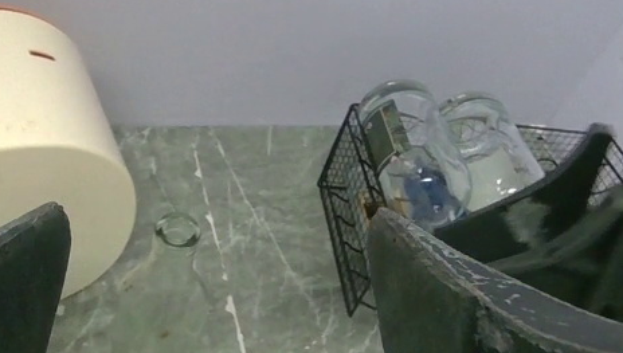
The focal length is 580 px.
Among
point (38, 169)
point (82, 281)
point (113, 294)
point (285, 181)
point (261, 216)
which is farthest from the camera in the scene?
point (285, 181)

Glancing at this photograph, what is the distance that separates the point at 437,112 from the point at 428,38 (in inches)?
8.34

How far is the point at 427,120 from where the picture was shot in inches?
25.11

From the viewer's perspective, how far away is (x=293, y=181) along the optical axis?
78.7cm

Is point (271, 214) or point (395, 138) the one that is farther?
point (271, 214)

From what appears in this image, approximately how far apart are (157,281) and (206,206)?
0.420 feet

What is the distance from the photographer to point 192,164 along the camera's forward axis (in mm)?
754

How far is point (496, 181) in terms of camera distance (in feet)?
2.084

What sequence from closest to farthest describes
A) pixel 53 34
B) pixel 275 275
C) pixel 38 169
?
pixel 38 169 < pixel 53 34 < pixel 275 275

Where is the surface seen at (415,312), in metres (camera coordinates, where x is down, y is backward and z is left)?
(0.026, -0.117, -0.020)

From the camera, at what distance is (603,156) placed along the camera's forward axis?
34.4cm

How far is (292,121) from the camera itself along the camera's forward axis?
870 mm

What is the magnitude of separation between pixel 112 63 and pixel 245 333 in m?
0.362

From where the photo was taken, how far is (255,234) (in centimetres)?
70.7

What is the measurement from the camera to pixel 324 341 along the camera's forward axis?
63.6 centimetres

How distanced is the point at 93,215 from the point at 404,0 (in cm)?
50.1

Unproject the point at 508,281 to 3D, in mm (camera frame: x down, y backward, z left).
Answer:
(18, -103, -33)

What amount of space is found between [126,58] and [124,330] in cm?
33.0

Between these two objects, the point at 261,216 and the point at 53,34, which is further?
the point at 261,216

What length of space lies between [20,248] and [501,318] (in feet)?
0.281

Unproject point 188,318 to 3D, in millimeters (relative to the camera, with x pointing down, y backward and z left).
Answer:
(146, -595, 128)

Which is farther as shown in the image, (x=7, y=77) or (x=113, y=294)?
(x=113, y=294)

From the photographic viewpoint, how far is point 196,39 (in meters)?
0.708
